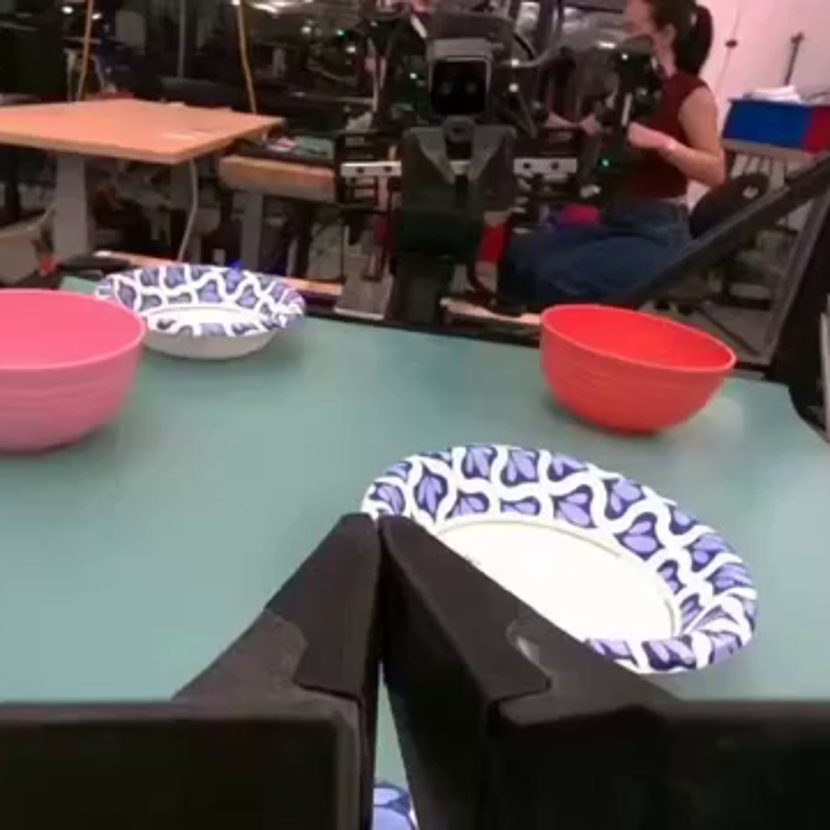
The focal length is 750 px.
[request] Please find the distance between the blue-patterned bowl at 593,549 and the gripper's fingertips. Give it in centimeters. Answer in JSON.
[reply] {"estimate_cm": 33.8}
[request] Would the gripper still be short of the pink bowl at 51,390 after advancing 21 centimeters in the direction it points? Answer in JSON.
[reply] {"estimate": true}
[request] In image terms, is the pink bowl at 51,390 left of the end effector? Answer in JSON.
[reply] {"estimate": true}
